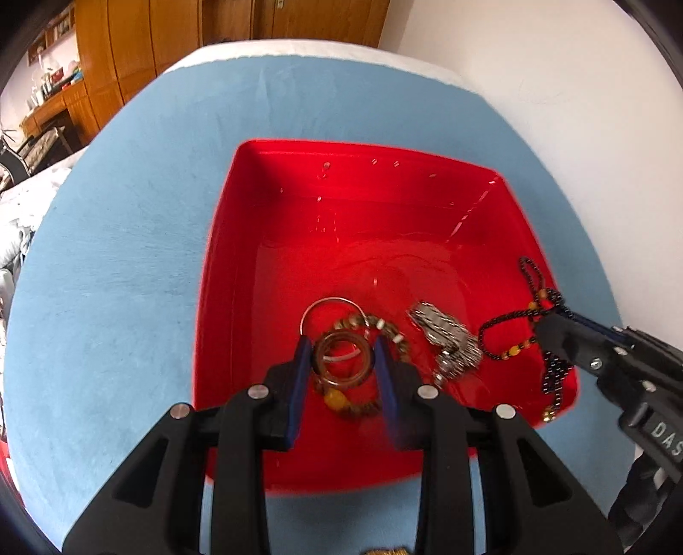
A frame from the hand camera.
camera to the point at (352, 283) distance pls
(A) 22 cm (B) 12 cm
Answer:
(A)
camera to the point at (299, 259) distance pls
(A) 11 cm (B) 22 cm
Answer:
(B)
Checking: how far is the point at (299, 259) from the point at (465, 295)?
(A) 16 cm (B) 11 cm
Answer:
(A)
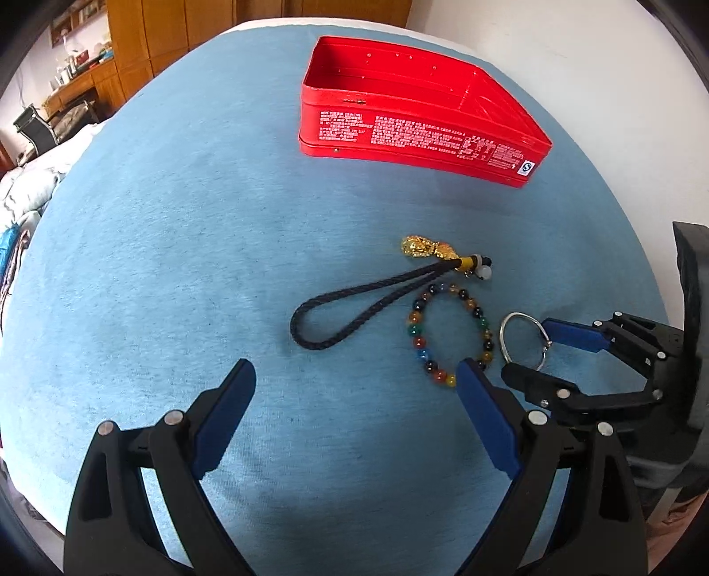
camera to the point at (245, 196) distance pls
(A) 9 cm (B) 5 cm (C) 19 cm (D) 2 cm
Answer:
(C)
camera to the point at (287, 168) distance pls
(A) 44 cm (B) 92 cm (C) 21 cm
Answer:
(C)
Checking: how far is the point at (287, 168) from the point at (408, 157)?
(A) 76 cm (B) 40 cm (C) 11 cm (D) 21 cm
Answer:
(C)
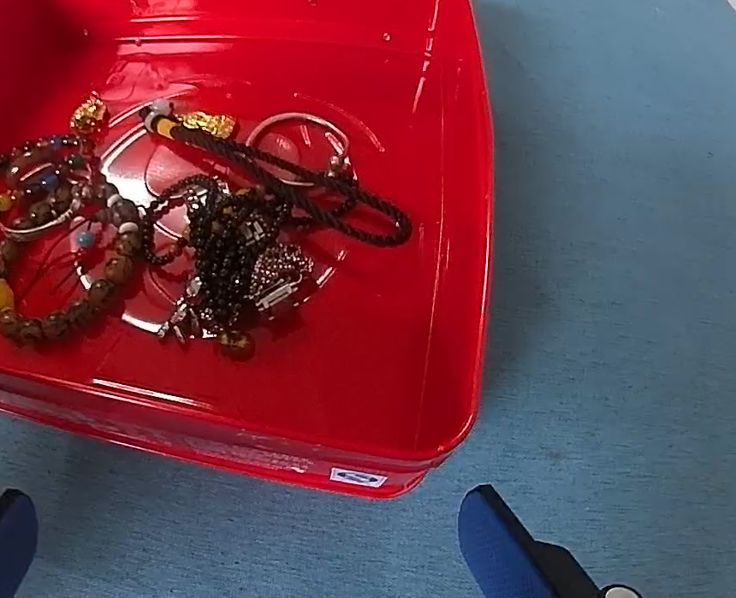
camera to the point at (242, 145) distance pls
(A) 36 cm (B) 22 cm (C) 13 cm (D) 8 cm
Answer:
(B)
camera to the point at (303, 595) distance pls
(A) 54 cm (B) 15 cm (C) 23 cm (D) 35 cm
Answer:
(B)
Checking: how far is the point at (611, 251) from the point at (583, 145)?
(A) 1 cm (B) 7 cm (C) 2 cm (D) 4 cm
Answer:
(B)
